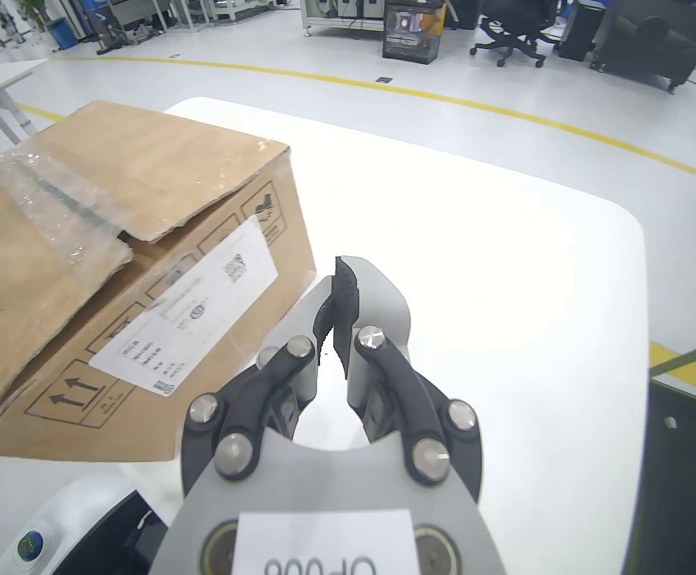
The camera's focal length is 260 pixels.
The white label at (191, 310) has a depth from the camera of 0.6 ft.
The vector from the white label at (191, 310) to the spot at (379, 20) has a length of 11.5 ft.
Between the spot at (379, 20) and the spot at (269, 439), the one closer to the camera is the spot at (269, 439).
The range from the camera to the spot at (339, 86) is 6.7 ft.
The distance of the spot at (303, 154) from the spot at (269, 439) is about 1.6 ft.
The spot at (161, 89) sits 7.6 ft from the camera.
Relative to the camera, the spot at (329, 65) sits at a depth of 7.5 ft.
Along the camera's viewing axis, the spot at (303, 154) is 1.6 ft out.
